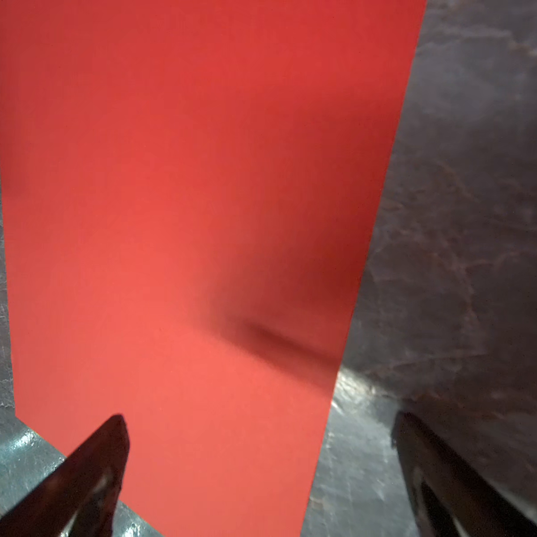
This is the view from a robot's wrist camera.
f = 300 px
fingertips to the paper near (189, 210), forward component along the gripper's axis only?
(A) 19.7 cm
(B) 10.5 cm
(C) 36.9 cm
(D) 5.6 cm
(D)
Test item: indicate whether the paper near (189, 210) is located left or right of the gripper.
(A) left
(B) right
(A)
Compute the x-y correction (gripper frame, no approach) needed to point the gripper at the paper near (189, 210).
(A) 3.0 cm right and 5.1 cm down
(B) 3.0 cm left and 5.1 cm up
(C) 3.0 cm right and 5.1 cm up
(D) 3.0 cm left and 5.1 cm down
(B)
